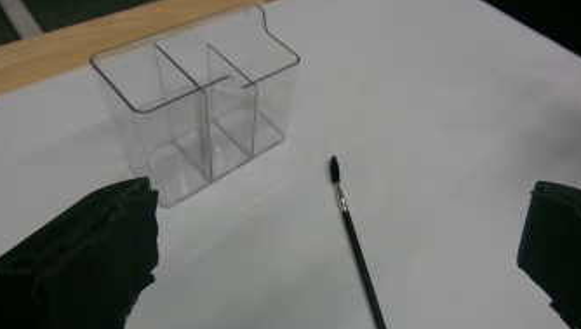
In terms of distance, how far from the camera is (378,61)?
1.444 ft

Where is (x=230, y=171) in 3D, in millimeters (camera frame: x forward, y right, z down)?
(316, -50, 6)

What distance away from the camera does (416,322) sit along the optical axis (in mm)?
258

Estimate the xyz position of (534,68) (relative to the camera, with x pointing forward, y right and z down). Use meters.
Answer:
(0.474, 0.312, -0.122)

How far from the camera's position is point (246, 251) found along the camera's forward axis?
0.276 m

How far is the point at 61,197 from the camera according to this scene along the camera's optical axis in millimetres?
285

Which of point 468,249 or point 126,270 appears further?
point 468,249

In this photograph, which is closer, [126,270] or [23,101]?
[126,270]

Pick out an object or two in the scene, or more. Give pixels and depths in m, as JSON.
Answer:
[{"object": "organiser", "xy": [195, 101], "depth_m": 0.231}, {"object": "brush", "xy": [360, 258], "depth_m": 0.279}]

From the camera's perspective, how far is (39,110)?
335 mm

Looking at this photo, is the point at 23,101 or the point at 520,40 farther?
the point at 520,40

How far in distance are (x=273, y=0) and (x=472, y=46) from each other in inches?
10.34

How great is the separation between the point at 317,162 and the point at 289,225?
0.069 metres

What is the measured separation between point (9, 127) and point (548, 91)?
1.849 ft

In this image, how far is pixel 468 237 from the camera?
1.006 ft

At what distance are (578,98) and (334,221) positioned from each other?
0.369m

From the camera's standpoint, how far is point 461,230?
12.20 inches

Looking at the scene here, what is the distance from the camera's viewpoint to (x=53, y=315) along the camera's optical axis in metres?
0.057
